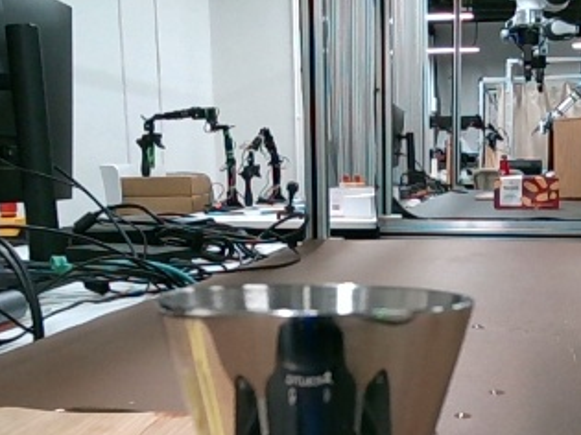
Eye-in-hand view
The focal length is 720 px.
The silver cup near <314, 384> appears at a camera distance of 9.4 centimeters.
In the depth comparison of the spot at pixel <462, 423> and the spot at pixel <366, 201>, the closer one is the spot at pixel <462, 423>.
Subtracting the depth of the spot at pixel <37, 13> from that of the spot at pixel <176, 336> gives -100.6 centimeters.
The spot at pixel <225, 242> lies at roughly 122.7 centimeters from the camera.
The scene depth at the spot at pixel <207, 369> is 10.1 centimeters.
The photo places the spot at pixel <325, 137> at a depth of 138.7 centimeters.
